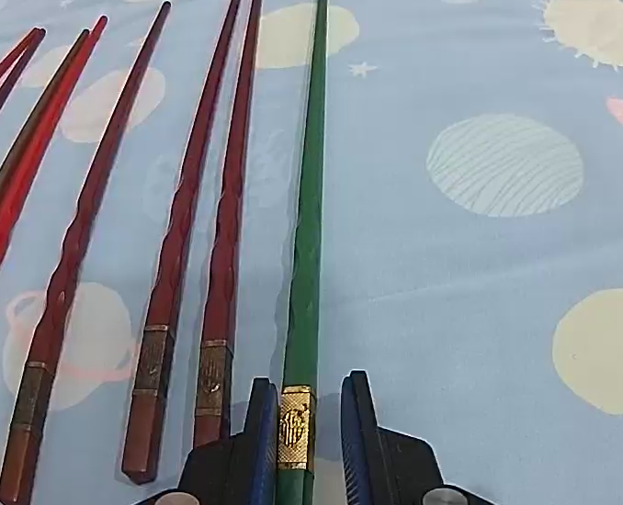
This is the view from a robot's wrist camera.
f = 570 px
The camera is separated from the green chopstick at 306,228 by 16.1 cm.
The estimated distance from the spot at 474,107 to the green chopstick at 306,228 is 7.7 cm.
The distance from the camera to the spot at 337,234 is 16.0 cm.
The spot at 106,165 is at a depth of 19.1 cm.
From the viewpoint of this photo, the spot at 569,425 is 11.6 cm away.
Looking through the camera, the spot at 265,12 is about 24.8 cm away.
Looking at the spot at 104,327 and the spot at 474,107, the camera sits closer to the spot at 104,327.
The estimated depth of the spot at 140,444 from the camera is 12.4 cm.
